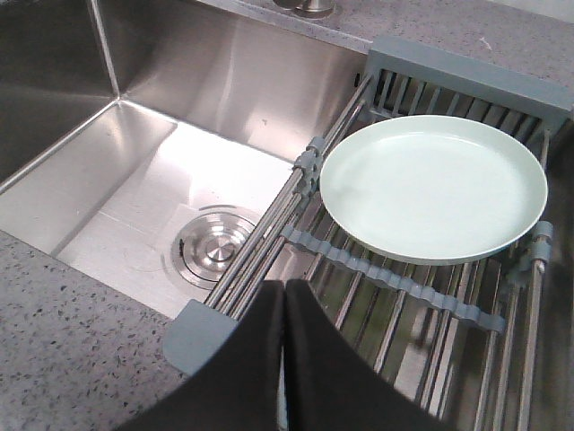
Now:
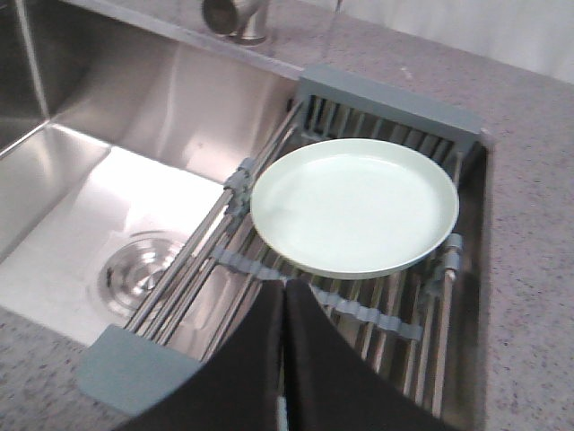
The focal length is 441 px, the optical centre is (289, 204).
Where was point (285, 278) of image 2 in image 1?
[354, 259]
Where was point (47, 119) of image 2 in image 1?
[118, 96]
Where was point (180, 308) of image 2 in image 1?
[252, 284]
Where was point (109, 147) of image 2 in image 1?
[176, 123]
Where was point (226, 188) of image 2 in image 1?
[296, 167]
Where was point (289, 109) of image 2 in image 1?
[357, 84]
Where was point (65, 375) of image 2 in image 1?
[152, 345]
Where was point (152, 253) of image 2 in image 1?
[221, 227]
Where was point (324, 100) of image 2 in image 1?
[394, 73]
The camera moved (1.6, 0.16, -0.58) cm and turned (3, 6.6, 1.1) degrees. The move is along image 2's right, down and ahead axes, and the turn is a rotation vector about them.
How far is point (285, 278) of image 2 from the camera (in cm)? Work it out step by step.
In image 1: (354, 259)
Lens distortion: small
Corrected for the turn = (354, 259) rotated by (-3, -6.6, -1.1) degrees = (304, 281)
Parallax in x = 304 - 285 = 19 px
Pixels from centre = 304 - 289 = 15 px
Depth = (focal length · move right - pixels from centre · move ahead) / parallax = (441 · 1.6 - 15 · (-0.58)) / 19 = (705.6 - (-8.7)) / 19 = 714.3 / 19 = 37.6 cm
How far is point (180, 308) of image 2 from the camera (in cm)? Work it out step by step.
In image 1: (252, 284)
Lens distortion: small
Corrected for the turn = (252, 284) rotated by (-3, -6.6, -1.1) degrees = (201, 311)
Parallax in x = 201 - 180 = 21 px
Pixels from centre = 201 - 289 = -88 px
Depth = (focal length · move right - pixels from centre · move ahead) / parallax = (441 · 1.6 - (-88) · (-0.58)) / 21 = (705.6 - 51.04) / 21 = 654.56 / 21 = 31.2 cm
